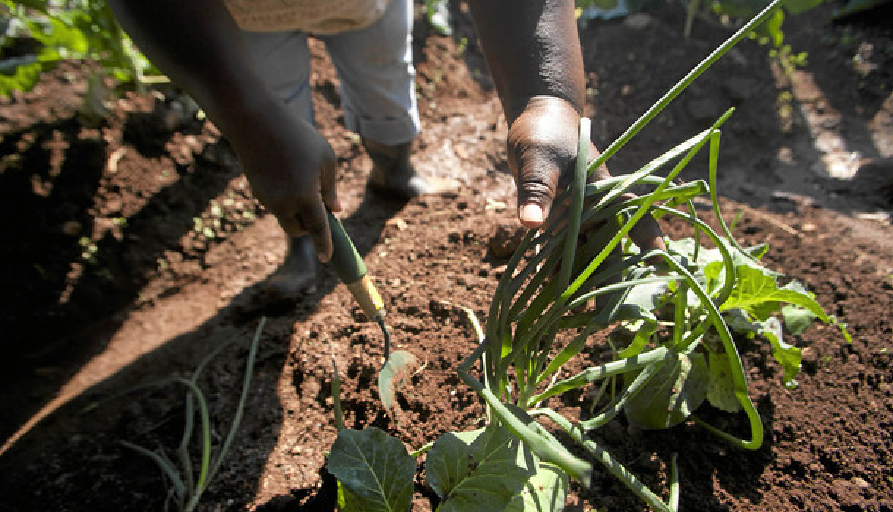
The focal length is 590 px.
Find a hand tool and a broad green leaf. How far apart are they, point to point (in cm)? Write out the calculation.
Hand tool: at (357, 278), depth ≈ 75.6 cm
Broad green leaf: at (767, 294), depth ≈ 69.6 cm
Difference across the image ≈ 49.1 cm
Depth difference = 75.6 - 69.6 = 6.0 cm
Straight-line distance = sqrt(difference across the image^2 + depth difference^2) = sqrt(49.1^2 + 6.0^2) = 49.5 cm
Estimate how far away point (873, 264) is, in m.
0.94
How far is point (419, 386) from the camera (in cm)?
80.3
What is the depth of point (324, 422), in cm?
83.9
